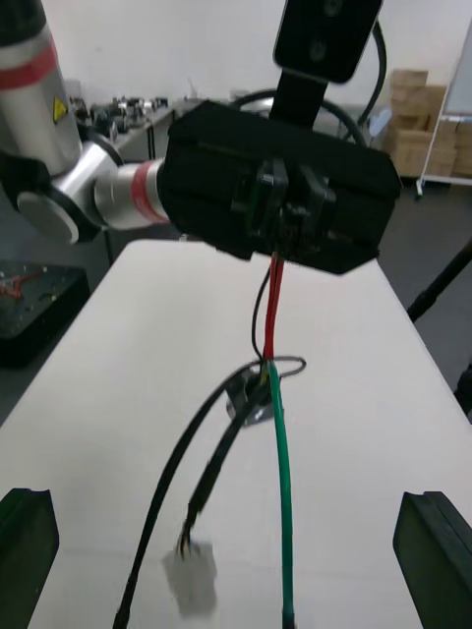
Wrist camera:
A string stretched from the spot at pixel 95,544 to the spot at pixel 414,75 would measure 4976 millimetres.
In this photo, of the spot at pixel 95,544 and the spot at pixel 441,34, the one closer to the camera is the spot at pixel 95,544.
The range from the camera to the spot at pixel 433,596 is 79 millimetres.
